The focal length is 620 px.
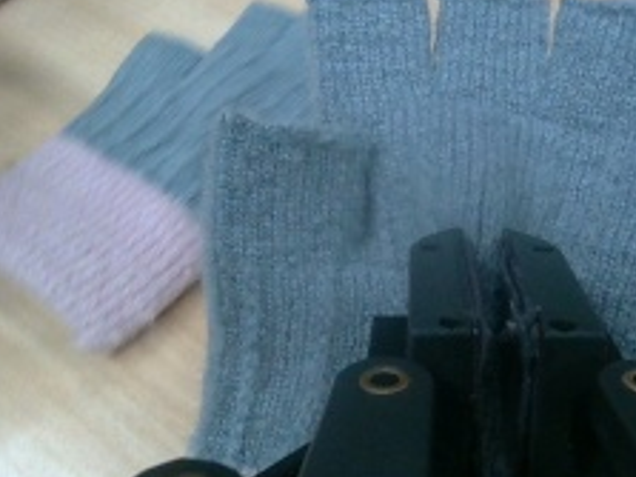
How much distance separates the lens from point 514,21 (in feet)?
0.37

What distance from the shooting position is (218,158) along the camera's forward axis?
0.12 metres

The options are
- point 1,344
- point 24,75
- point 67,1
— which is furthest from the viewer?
point 67,1

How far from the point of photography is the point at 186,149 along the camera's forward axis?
0.24 meters

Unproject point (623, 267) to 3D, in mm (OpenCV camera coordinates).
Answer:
(52, 5, 99)

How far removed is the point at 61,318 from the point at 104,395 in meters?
0.03

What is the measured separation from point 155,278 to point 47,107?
0.11 metres

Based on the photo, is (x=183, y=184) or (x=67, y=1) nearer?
(x=183, y=184)

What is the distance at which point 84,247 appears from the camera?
21.2 centimetres

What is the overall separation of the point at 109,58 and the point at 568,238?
0.780ft

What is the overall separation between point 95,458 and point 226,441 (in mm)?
73

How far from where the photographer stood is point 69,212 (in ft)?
0.73

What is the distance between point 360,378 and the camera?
2.80 inches

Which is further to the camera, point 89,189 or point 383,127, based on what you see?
point 89,189

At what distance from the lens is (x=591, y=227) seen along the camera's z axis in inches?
3.96

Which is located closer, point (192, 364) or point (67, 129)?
point (192, 364)

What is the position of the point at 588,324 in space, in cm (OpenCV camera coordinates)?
(3.3, 1.0, 7.1)

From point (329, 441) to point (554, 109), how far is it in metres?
0.08

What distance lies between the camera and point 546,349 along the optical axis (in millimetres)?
71

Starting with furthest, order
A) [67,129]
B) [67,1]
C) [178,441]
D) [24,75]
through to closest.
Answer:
[67,1]
[24,75]
[67,129]
[178,441]

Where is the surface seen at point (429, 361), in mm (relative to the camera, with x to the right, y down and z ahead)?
(14, 15, 74)

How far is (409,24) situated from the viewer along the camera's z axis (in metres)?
0.12
